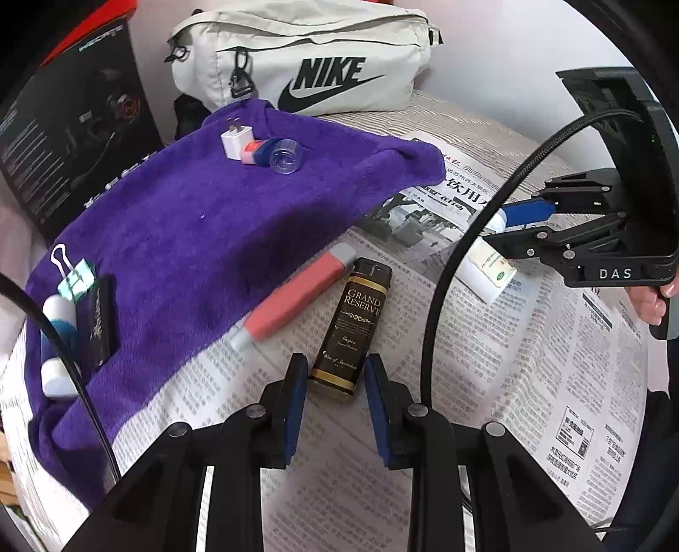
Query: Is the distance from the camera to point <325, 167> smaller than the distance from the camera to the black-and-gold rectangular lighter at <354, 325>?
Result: No.
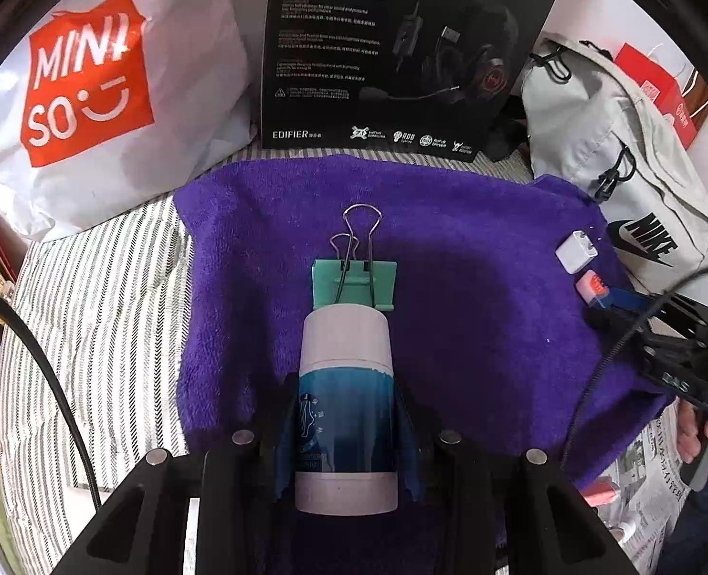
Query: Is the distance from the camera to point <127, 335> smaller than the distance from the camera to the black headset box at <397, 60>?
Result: Yes.
